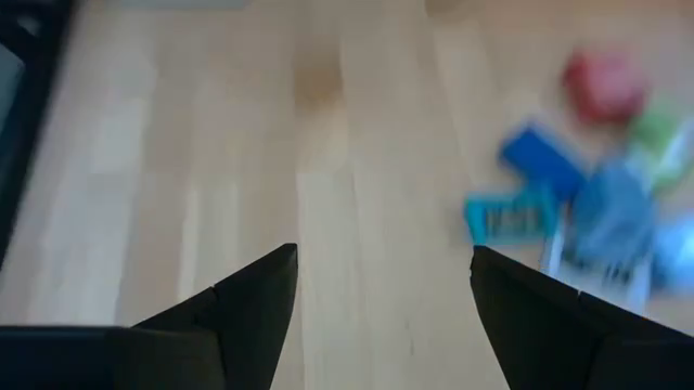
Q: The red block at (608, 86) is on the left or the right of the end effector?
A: right
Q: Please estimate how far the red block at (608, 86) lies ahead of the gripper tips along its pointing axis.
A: 19.6 centimetres
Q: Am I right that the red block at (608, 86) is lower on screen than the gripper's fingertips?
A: no
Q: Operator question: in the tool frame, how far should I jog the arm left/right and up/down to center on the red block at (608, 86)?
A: 19.6 centimetres right, 4.5 centimetres up
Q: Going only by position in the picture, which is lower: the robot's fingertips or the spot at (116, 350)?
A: the spot at (116, 350)
